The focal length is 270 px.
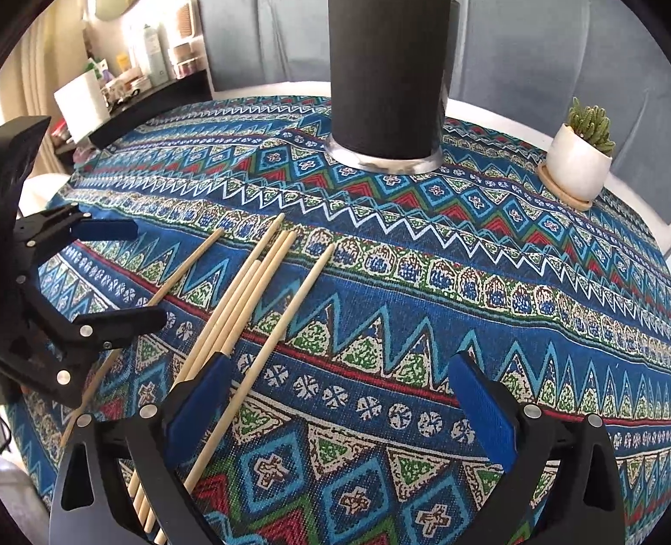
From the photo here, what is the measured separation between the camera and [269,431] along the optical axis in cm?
9.6

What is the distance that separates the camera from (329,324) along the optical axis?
12.8 centimetres

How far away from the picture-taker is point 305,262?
15.2 cm

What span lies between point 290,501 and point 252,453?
1.05 inches

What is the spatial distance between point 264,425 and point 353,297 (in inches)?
3.02

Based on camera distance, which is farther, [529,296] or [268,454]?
[529,296]

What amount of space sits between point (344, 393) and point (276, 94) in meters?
0.600

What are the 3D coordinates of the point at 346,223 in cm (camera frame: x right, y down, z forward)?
(0.7, -3.2, 17.0)

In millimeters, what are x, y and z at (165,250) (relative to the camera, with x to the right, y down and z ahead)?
(-122, -17, 164)

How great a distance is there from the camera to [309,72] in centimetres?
42.5

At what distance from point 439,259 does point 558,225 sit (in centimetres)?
14.2

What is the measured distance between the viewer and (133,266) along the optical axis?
15.5 centimetres

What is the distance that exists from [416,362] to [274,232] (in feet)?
0.375

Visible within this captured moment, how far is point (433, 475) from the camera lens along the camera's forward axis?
0.267ft

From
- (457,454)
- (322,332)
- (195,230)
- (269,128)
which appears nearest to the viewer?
(457,454)

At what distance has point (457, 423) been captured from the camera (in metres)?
0.095

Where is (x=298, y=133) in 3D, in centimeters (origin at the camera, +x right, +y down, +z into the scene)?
(-3.9, -14.6, 25.2)

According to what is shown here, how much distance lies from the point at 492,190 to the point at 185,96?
67.6 cm

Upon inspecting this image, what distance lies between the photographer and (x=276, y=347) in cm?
12.1

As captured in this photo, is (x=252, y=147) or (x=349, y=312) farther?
(x=252, y=147)

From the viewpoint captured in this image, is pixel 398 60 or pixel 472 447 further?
pixel 398 60

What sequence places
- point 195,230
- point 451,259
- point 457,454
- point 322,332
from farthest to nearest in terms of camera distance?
point 195,230 → point 451,259 → point 322,332 → point 457,454

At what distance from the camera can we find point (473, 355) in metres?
0.114
